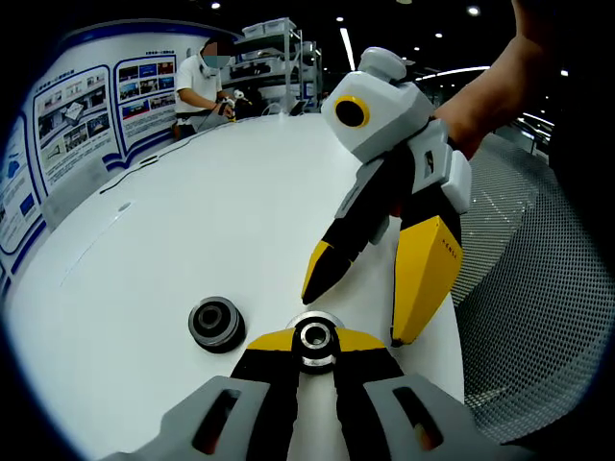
Q: Say whether pixel (238, 71) sits closer to the lens than pixel (295, 194) does. (Y/N)
A: N
Q: How far is pixel (270, 345) from me, looking through this camera?
A: approximately 3.3 inches
Q: How far away does pixel (256, 78) sit from the point where this was shot?
A: approximately 70.7 inches
Q: Depth estimate for pixel (304, 161), please.
A: approximately 17.1 inches
